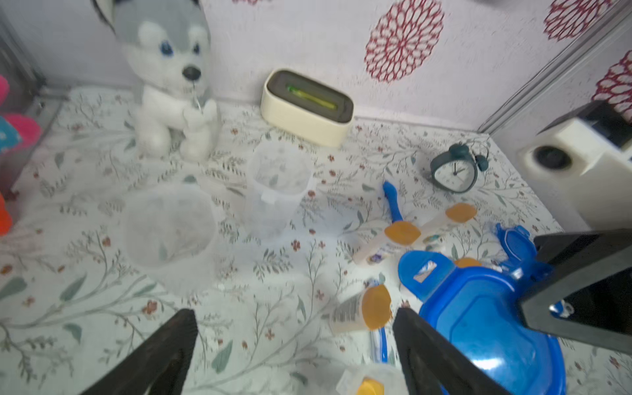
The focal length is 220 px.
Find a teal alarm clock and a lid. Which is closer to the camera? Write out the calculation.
Teal alarm clock: pixel (455, 168), depth ≈ 48.5 cm
Lid: pixel (470, 311), depth ≈ 13.2 cm
Comparison: 13.2 < 48.5
Closer to the camera: lid
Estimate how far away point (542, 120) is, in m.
0.637
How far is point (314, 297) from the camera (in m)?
0.328
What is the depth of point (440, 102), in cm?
64.5
